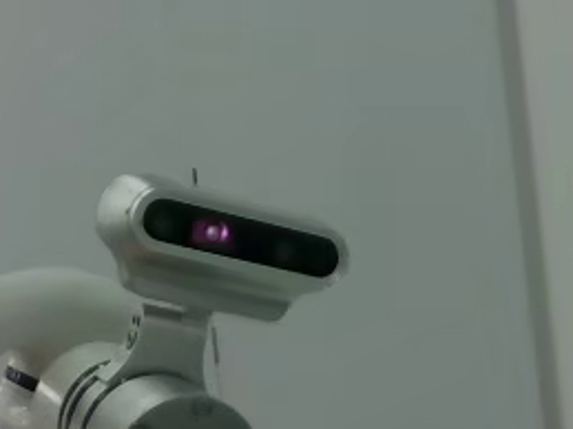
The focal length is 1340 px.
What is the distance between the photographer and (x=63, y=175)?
4.857ft

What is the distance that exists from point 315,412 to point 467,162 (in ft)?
1.061

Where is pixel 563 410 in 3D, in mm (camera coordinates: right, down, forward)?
(291, 206, 1390)

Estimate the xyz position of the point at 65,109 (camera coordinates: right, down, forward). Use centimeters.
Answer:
(-24.1, -11.4, 148.1)

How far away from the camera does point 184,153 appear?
1.477m

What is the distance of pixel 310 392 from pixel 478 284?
0.725 ft

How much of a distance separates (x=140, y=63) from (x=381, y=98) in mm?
266

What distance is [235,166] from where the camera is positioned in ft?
4.842

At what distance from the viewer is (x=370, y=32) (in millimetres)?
1471

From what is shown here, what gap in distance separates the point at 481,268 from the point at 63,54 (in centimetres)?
51.3

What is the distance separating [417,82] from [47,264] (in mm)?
451

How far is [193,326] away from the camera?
0.627 metres

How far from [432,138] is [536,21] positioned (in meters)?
0.185

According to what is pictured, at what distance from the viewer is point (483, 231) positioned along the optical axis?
4.805 feet

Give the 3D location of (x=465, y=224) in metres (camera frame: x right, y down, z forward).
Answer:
(0.197, 0.011, 1.465)

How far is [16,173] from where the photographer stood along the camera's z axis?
1.481 metres

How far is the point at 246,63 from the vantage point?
4.841 feet

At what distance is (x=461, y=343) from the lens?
4.803 feet
